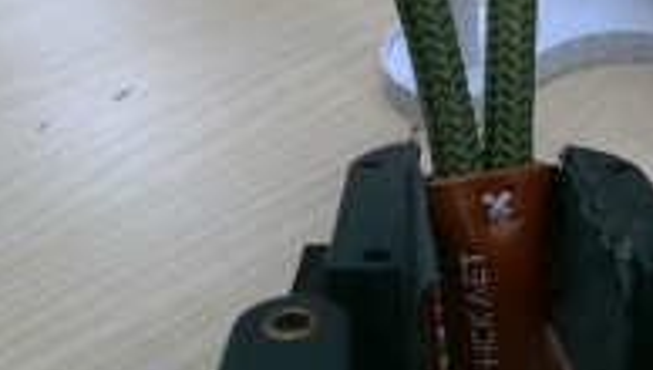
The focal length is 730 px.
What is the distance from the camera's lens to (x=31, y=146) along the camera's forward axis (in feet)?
0.993

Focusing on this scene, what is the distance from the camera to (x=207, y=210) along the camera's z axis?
0.269 m

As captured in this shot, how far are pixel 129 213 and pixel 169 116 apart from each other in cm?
5.1

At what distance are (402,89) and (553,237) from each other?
0.615 ft

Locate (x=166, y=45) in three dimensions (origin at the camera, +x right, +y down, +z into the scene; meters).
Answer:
(-0.070, -0.063, 0.338)

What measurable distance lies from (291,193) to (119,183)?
2.56 inches

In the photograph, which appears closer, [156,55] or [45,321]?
[45,321]

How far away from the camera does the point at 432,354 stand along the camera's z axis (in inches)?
3.80

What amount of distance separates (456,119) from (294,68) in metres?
0.225

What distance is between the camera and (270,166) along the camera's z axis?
27.9 centimetres

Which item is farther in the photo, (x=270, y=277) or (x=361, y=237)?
(x=270, y=277)

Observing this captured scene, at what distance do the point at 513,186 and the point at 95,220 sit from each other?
20.8 cm

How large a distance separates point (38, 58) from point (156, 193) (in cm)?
11.0

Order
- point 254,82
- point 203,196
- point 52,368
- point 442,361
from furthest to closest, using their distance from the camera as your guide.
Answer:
point 254,82 > point 203,196 > point 52,368 > point 442,361

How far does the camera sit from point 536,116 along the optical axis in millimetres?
276

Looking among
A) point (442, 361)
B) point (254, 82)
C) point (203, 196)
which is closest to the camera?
point (442, 361)

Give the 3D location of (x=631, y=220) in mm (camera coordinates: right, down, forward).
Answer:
(34, 4, 79)

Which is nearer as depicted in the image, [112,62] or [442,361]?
[442,361]

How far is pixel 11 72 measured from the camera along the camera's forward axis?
338mm

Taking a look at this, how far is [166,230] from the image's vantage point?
264mm

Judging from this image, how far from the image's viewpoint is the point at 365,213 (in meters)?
0.085

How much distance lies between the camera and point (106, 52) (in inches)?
13.38

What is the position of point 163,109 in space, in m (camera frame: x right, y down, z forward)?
(-0.065, -0.031, 0.308)
